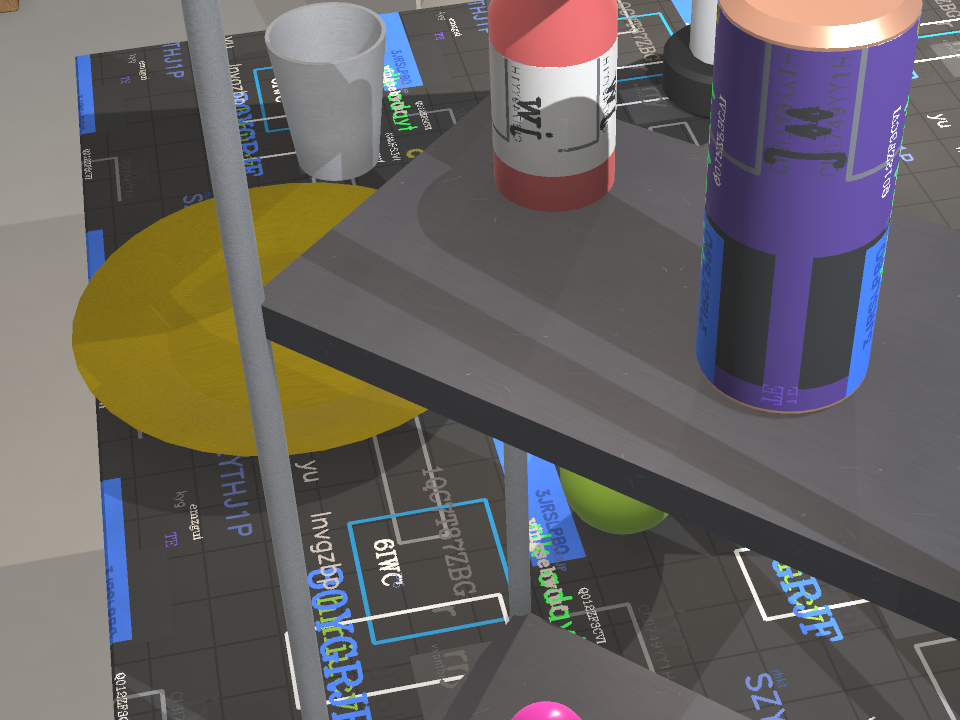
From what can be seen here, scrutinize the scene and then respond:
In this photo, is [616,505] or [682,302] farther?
[616,505]

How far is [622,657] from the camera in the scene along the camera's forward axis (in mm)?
847

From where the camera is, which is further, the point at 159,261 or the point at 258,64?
the point at 258,64

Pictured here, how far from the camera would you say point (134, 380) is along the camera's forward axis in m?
1.018

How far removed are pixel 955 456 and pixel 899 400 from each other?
0.090 feet

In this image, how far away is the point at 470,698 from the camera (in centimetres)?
83.1

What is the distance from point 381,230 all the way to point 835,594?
0.401 metres

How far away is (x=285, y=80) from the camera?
1.134m

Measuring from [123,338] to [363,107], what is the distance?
9.13 inches

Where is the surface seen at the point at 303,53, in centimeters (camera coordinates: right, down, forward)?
(-12.1, -21.1, 118.2)

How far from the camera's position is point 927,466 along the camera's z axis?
503 mm

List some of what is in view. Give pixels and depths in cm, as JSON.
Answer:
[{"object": "can", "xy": [800, 194], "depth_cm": 46.3}]

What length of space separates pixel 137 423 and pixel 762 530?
559 mm

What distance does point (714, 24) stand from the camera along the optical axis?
119.5 centimetres

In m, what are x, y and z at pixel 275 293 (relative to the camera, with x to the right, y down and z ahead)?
(-0.068, -0.022, 0.575)

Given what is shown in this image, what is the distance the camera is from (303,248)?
112.1 cm

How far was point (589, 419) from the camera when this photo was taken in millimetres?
523

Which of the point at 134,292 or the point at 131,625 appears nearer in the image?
the point at 131,625
